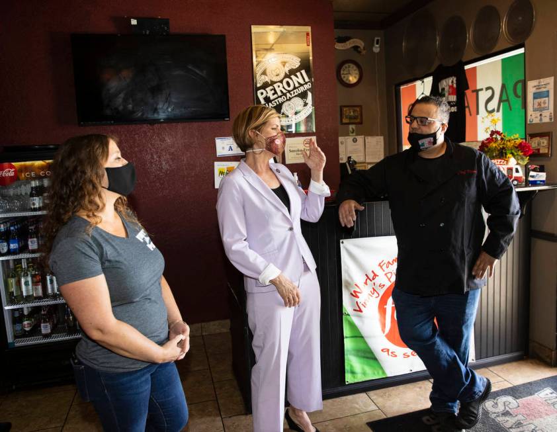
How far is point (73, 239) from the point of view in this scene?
1.30 meters

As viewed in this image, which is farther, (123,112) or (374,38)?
(374,38)

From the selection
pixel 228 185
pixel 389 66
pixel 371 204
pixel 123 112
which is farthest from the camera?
pixel 389 66

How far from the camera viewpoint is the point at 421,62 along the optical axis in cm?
511

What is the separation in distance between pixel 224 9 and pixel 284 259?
8.29 ft

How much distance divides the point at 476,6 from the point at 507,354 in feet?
10.5

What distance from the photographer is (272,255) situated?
204cm

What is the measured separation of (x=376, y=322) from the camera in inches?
107

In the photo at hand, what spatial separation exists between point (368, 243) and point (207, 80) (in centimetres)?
193

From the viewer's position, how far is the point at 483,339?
2.97 meters

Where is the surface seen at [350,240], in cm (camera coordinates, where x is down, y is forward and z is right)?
(15, 263, 44)

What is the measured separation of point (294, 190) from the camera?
7.23 feet

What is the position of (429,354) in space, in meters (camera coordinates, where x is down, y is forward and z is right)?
(0.70, 2.22, 0.77)

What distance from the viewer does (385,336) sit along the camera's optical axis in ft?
9.02

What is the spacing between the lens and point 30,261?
3.19 m

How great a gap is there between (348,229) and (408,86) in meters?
3.68

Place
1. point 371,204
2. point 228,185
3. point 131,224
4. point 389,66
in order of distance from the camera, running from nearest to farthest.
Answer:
point 131,224, point 228,185, point 371,204, point 389,66

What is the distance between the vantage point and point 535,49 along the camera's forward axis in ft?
10.3

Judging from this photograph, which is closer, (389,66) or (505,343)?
(505,343)

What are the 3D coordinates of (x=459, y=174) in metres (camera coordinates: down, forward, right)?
(-0.20, 2.12, 0.88)

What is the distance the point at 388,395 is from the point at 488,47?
323cm

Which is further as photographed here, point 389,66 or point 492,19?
point 389,66

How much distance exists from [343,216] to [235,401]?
4.66ft
